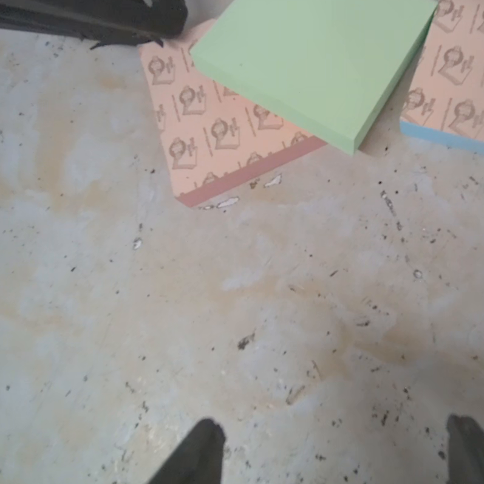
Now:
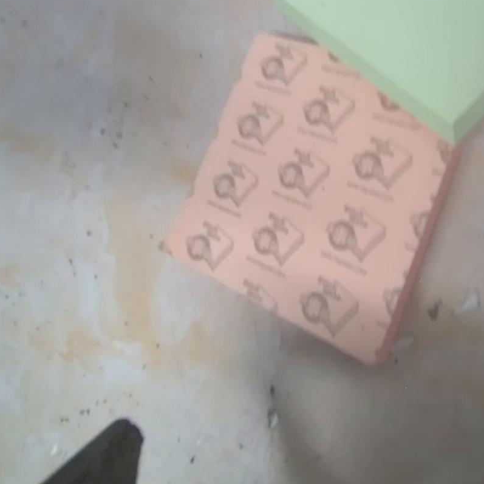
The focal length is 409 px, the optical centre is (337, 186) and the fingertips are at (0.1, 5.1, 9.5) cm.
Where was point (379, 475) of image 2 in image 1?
[198, 277]
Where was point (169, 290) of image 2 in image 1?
[78, 159]
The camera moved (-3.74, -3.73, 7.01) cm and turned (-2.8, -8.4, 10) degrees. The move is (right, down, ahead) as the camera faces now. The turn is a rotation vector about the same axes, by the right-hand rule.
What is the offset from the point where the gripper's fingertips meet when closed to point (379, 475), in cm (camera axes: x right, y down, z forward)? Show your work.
Match in image 1: (198, 277)
Lens distortion: small
Without the rotation = (198, 277) rotated by (2.8, 8.4, -10) degrees = (278, 270)
Disparity in y = 270 − 475 = -205 px
Pixels from centre = 270 − 186 = 84 px
Depth = (focal length × move down − pixels from centre × move ahead) ÷ disparity = (409 × (-3.73) − 84 × 7.01) ÷ (-205) = (-1525.57 − 588.84) ÷ (-205) = -2114.41 ÷ (-205) = 10.3 cm
Right of the camera ≈ 1.0 cm
Down from the camera ≈ 6.8 cm
From the fingertips = (right, down, depth) − fingertips = (1.0, 6.8, 10.3) − (0.1, 5.1, 9.5) = (0.9, 1.7, 0.8) cm
Between the fingers? no
